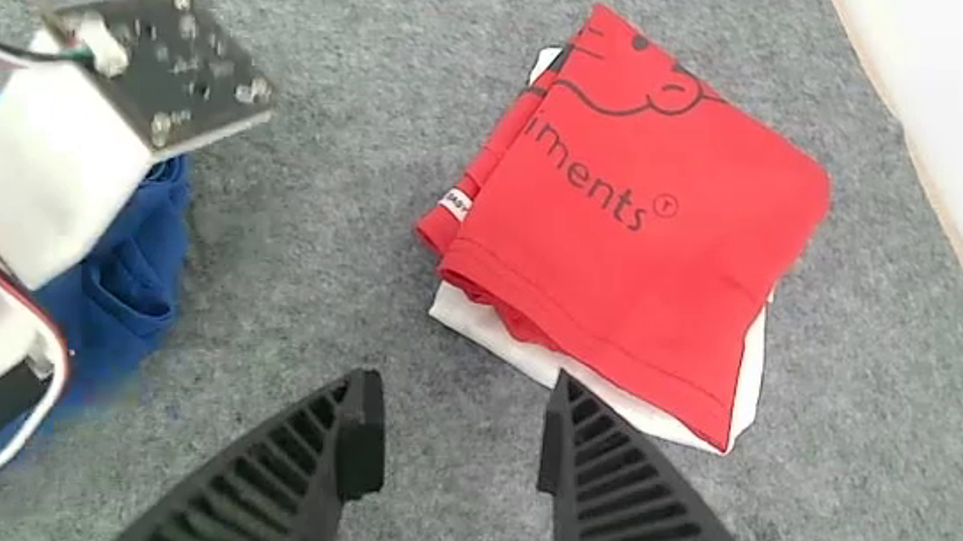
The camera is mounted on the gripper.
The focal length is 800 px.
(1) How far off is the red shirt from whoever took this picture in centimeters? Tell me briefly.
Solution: Close to 37.0cm.
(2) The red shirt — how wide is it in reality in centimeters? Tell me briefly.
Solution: Maybe 16.9cm.
